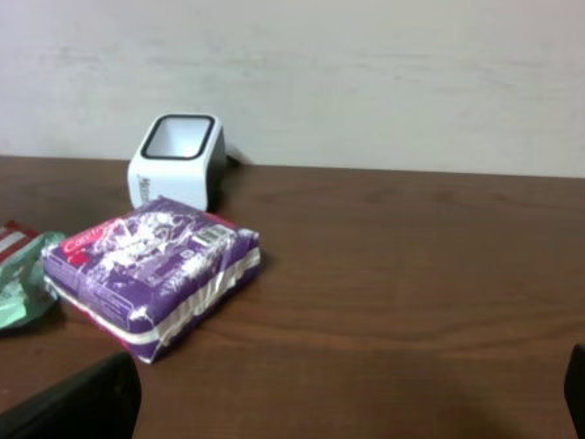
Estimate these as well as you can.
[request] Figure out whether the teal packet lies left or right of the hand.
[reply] left
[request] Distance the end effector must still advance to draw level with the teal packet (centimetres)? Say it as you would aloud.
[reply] eighteen centimetres
